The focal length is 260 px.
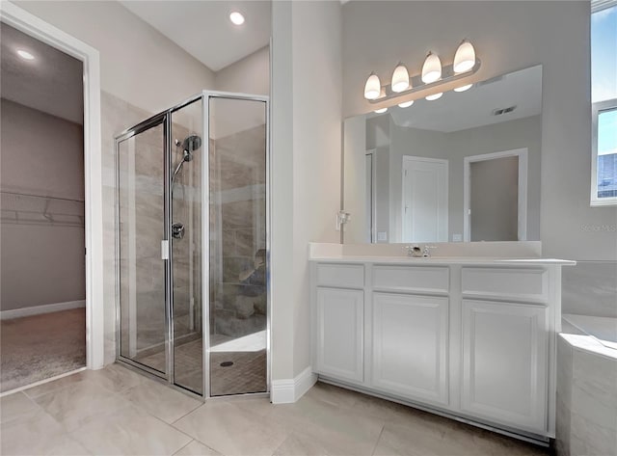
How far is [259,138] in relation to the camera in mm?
1869

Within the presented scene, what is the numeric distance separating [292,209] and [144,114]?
6.30 ft

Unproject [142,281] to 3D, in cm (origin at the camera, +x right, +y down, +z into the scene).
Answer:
(-144, 46, 224)

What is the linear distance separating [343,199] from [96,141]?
2.06 m

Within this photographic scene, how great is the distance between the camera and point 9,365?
2.02 meters

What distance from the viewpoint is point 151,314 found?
2.18 metres

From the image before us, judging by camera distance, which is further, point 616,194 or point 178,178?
point 178,178

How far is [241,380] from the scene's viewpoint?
5.81 ft

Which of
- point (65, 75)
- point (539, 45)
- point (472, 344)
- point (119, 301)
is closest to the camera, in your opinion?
point (472, 344)

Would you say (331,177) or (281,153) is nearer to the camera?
(281,153)

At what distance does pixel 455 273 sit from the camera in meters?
1.38

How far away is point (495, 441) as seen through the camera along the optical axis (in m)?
1.27

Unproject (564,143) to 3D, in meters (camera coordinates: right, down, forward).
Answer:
(1.52, -0.50, 1.54)

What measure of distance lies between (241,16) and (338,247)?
2.33 m

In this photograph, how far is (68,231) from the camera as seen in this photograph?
3947mm

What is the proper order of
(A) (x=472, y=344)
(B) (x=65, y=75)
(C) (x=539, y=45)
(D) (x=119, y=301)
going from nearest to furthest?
(A) (x=472, y=344), (C) (x=539, y=45), (D) (x=119, y=301), (B) (x=65, y=75)

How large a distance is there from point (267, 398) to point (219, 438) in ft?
1.33

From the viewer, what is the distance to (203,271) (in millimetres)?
1772

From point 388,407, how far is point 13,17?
344cm

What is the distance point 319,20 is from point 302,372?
2.56 meters

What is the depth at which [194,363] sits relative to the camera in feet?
6.41

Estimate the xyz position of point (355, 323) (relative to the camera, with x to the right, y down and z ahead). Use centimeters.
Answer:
(30, 61, 165)

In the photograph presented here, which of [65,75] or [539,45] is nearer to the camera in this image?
[539,45]
